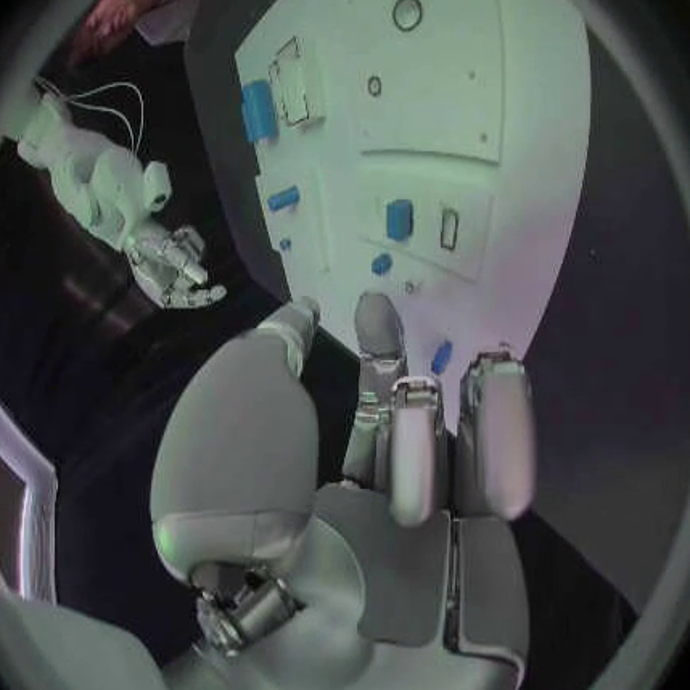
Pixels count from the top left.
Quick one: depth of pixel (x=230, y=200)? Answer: 356 mm
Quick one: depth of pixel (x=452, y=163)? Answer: 117 mm
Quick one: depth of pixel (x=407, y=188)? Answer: 148 mm
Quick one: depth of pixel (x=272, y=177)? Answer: 249 mm
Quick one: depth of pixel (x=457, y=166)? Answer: 117 mm
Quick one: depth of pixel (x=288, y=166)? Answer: 222 mm
